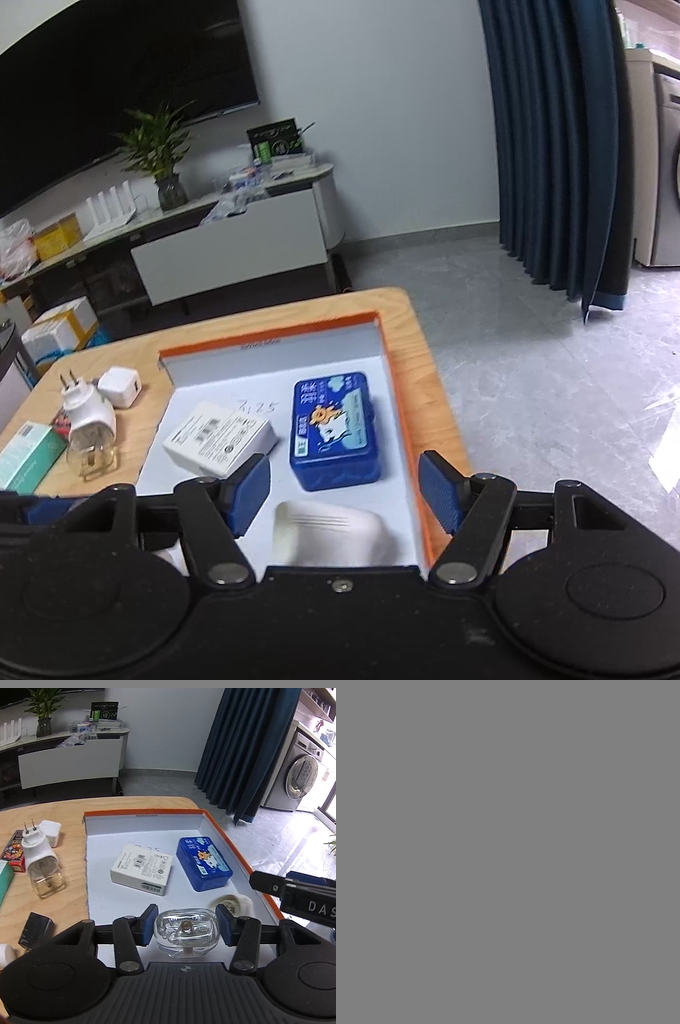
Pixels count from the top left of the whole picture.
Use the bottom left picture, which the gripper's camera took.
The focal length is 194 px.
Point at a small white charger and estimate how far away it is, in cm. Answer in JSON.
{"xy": [50, 833], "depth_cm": 25.8}
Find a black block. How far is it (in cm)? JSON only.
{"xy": [36, 928], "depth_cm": 15.9}
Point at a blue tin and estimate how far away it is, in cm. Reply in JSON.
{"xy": [204, 863], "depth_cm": 28.1}
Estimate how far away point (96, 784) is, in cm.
124.4
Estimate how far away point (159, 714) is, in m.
1.152
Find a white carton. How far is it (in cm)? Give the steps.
Location: (141, 870)
Edges: (115, 861), (168, 876)
Size in the image = √((168 − 115)² + (876 − 861)²) = 55 px
Physical size ≈ 7.6 cm
Depth = focal length × physical size / size in the image = 194 × 7.6 / 55 = 26.8 cm
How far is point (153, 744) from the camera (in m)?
1.352
